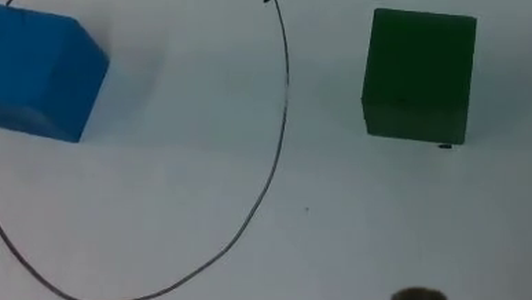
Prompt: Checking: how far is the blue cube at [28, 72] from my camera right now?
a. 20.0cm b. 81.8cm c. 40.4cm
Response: c

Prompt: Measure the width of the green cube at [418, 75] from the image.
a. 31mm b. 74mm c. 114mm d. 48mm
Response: d

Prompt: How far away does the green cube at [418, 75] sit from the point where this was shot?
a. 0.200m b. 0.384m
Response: b

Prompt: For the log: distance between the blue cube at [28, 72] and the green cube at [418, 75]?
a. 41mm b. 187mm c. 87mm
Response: b

